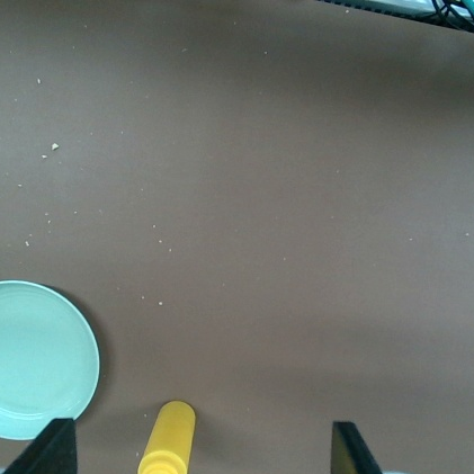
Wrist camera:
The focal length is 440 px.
Going 0.1 metres along the direction the fingers point: short of the yellow bottle still? Reply YES or NO.
YES

What move in the plane at right angles to the fingers makes the tool tip face the yellow bottle head-on (meters)? Tell me briefly.
Jog 0.054 metres to the left and 0.147 metres down.

